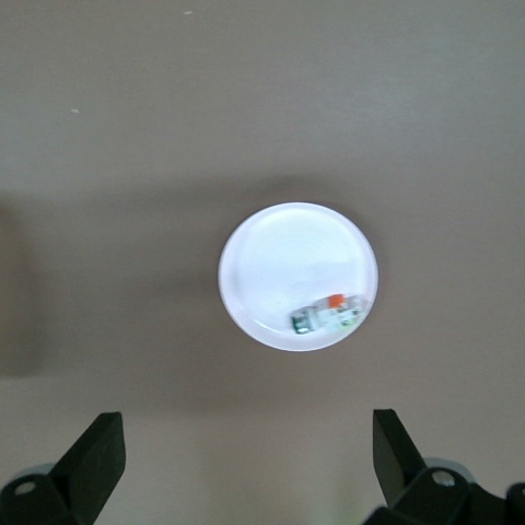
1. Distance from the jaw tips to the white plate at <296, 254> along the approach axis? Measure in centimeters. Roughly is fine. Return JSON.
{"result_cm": 35}
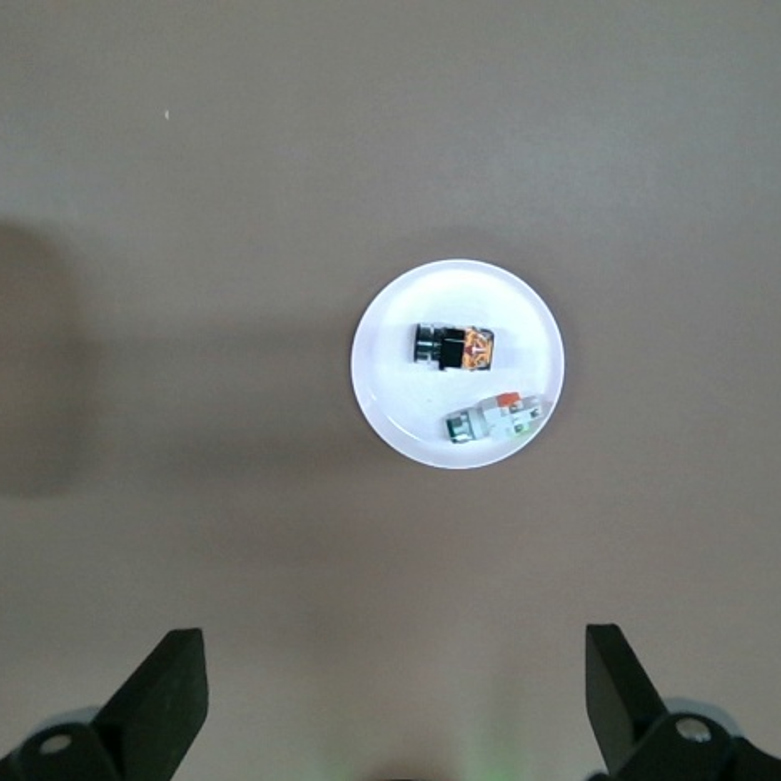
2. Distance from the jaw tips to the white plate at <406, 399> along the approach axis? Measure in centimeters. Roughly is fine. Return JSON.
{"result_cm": 42}
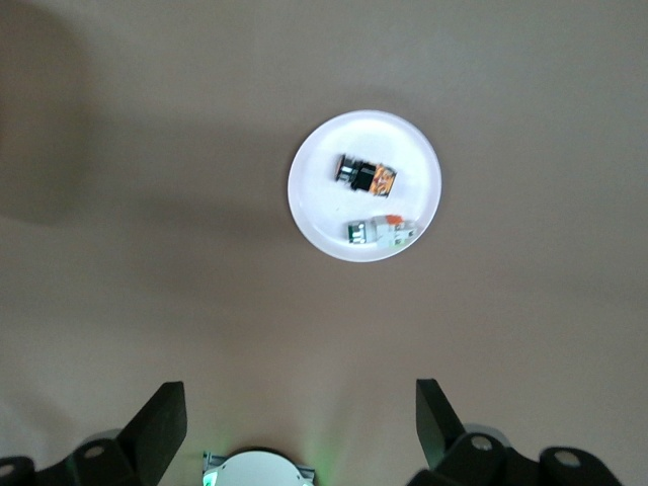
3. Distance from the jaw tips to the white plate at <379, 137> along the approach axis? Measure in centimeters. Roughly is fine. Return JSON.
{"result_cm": 32}
